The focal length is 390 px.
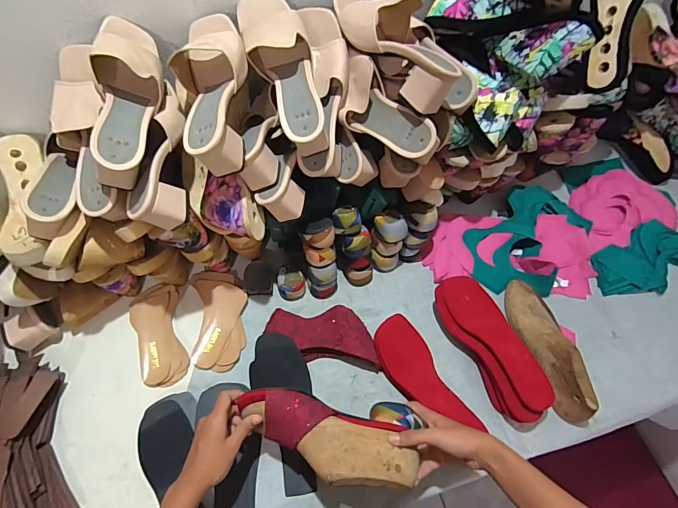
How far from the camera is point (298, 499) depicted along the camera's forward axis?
54.7 centimetres

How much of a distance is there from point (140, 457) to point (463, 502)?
105.1 cm

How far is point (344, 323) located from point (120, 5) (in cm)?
55.3

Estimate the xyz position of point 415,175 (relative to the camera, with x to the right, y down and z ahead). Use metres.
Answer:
(0.116, -0.121, 0.625)

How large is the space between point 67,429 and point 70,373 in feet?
0.303

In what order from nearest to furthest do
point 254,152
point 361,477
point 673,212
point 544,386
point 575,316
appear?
point 361,477 → point 254,152 → point 544,386 → point 575,316 → point 673,212

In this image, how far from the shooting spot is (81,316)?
63.5 cm

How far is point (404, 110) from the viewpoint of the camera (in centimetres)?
55.9

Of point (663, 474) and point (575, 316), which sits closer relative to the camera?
point (575, 316)

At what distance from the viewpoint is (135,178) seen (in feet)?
1.614

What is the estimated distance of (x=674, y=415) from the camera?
1.096 m

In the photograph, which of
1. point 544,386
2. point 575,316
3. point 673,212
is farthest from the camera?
point 673,212

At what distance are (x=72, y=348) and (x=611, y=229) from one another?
3.385 feet

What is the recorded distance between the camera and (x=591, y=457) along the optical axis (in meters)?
1.237

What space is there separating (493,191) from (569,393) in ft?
1.370

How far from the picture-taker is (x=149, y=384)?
60.5cm

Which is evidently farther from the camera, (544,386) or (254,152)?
(544,386)

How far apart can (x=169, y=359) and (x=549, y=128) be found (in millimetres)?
754

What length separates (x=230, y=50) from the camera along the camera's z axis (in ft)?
1.638

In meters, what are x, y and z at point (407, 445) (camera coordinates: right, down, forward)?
(0.084, 0.243, 0.485)

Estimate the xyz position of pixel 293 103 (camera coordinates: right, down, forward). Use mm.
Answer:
(-63, -199, 529)

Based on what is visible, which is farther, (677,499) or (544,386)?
(677,499)

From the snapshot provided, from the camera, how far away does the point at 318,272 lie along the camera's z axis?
0.673 metres
